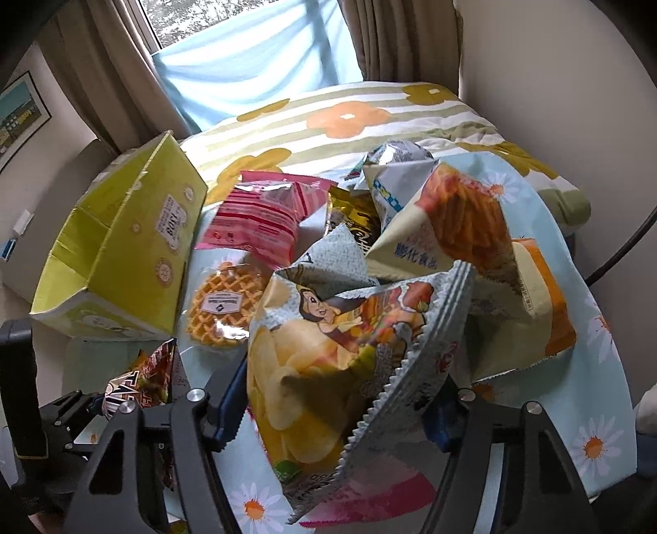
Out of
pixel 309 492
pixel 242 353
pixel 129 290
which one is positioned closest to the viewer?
pixel 309 492

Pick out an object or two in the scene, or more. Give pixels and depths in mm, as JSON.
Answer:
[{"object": "striped flower-pattern pillow", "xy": [349, 119], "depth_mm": 788}]

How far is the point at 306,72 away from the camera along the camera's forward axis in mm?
1131

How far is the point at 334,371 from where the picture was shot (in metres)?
0.071

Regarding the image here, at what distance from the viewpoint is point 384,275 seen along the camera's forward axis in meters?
0.115

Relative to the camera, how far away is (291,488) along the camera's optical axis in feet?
0.236

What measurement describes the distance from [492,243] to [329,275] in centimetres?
8.1

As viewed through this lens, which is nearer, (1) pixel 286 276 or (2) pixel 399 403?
(2) pixel 399 403

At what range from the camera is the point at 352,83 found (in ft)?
3.169

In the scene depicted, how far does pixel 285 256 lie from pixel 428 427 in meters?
0.175

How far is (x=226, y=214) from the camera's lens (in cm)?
22.1

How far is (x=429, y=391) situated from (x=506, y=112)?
4.072ft

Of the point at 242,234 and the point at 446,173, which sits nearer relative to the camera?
the point at 446,173

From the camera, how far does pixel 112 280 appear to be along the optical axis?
0.166m

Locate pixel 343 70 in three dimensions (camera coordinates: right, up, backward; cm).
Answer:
(8.7, 125.9, -112.4)

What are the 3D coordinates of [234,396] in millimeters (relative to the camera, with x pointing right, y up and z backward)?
(-35, -43, -82)

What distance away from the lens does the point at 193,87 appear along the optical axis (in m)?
1.077

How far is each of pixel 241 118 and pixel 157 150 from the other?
1020 millimetres
